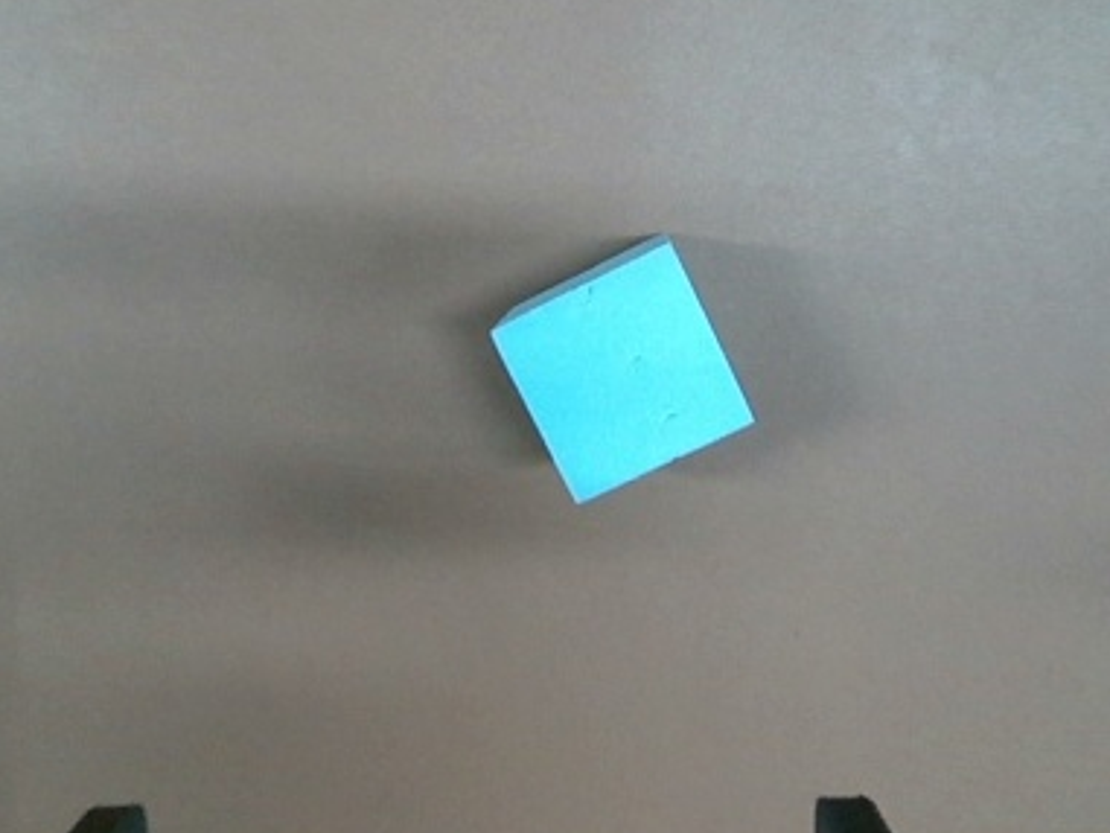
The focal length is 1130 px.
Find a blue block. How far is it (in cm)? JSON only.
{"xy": [616, 356], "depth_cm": 32.9}
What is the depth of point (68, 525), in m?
0.424
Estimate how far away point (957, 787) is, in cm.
41.3
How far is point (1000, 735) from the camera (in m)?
0.407
